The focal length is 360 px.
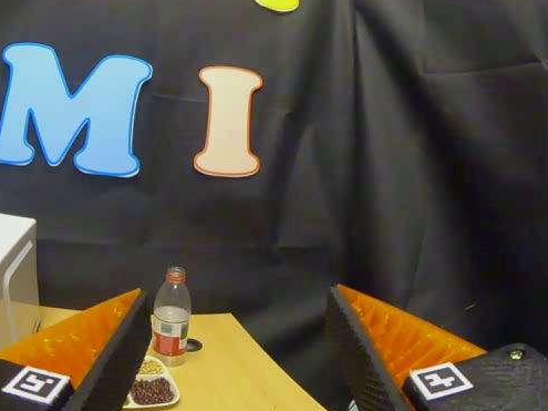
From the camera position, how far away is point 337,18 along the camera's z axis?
35.54 inches

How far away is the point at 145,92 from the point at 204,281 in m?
0.512

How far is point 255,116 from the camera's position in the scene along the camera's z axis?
0.836 meters

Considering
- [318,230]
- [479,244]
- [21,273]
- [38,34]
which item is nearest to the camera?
[21,273]

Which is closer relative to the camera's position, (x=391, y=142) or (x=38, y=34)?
(x=38, y=34)

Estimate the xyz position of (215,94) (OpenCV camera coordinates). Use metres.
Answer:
(-0.136, -0.292, 0.782)

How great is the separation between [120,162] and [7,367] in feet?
2.313

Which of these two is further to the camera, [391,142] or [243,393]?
[391,142]

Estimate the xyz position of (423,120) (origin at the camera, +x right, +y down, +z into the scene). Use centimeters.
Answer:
(38.1, -22.6, 81.3)

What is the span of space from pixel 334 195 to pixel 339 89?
1.059 feet

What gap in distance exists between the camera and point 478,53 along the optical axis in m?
0.659

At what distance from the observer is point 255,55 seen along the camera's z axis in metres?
0.826

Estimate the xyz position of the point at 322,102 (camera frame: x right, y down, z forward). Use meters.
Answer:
(0.133, -0.303, 0.895)

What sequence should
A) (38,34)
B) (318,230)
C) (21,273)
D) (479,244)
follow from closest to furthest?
1. (21,273)
2. (38,34)
3. (479,244)
4. (318,230)

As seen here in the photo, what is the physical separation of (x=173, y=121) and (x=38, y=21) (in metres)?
0.427

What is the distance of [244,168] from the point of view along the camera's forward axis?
2.720ft

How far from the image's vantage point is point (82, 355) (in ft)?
0.302

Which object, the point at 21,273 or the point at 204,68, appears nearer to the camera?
the point at 21,273

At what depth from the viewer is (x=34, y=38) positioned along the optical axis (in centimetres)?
56.6

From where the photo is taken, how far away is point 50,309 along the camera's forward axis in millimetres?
627

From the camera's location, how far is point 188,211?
783mm

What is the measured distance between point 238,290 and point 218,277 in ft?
0.215

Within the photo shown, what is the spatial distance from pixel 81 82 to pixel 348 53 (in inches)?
28.29
